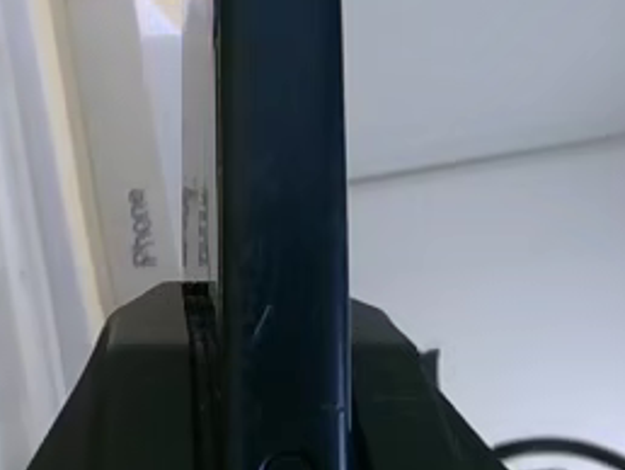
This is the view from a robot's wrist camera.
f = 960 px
The distance from point (47, 209) to the phone at (274, 10) is 8.0 inches.
Of the pair point (386, 388) and point (47, 209), the one farther out is point (47, 209).
Measured from the camera, point (328, 342) is 2.6 inches away.
The straight-line distance between point (110, 90) and point (124, 139) is 0.8 inches.
The depth of the phone at (274, 10) is 2.7 inches.
In this image, the depth of point (306, 192) is roughly 2.6 inches.
Going straight from point (306, 192) to point (386, 388) covers 0.7 inches.
The real-world distance between point (139, 337) and point (328, 342) is approximately 0.8 inches.
